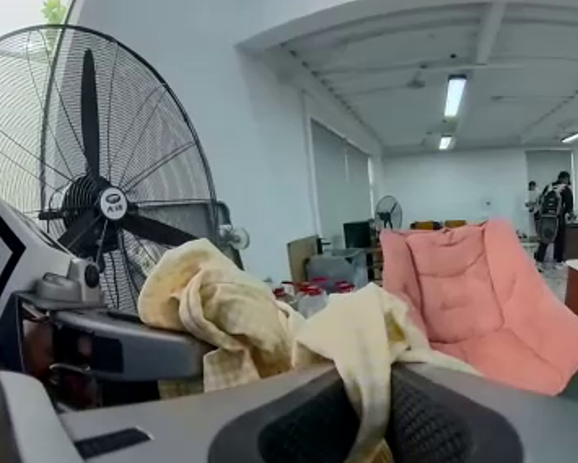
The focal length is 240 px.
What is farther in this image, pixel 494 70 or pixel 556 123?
pixel 556 123

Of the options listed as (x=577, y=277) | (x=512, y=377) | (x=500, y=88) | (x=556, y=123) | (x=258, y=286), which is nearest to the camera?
(x=258, y=286)

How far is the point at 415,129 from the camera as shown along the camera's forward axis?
4418 mm

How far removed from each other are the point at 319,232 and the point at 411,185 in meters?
3.194

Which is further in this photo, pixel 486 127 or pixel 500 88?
pixel 486 127

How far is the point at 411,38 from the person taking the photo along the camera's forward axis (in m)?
1.854

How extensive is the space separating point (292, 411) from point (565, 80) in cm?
451.3

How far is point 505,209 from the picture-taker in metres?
3.906

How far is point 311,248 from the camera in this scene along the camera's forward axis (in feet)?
9.135

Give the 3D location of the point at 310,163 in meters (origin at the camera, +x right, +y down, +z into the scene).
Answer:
(0.231, -0.809, 2.919)

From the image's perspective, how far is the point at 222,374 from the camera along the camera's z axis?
0.448 ft

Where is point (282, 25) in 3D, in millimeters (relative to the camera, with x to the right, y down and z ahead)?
(-150, -1538, 1599)

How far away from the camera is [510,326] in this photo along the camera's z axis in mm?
666

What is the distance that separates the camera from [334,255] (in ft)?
8.755

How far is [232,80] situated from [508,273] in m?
2.239

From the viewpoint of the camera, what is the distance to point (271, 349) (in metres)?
0.145

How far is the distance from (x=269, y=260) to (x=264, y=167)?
820mm

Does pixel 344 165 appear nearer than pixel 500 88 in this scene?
No

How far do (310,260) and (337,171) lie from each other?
191.5 centimetres

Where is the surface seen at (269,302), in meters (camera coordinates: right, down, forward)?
(-0.014, 0.046, 0.161)

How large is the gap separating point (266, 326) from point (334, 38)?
8.947 feet

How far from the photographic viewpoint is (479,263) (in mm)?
874

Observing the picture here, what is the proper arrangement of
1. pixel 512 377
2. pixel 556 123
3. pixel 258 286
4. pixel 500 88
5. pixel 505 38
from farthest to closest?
1. pixel 556 123
2. pixel 500 88
3. pixel 505 38
4. pixel 512 377
5. pixel 258 286
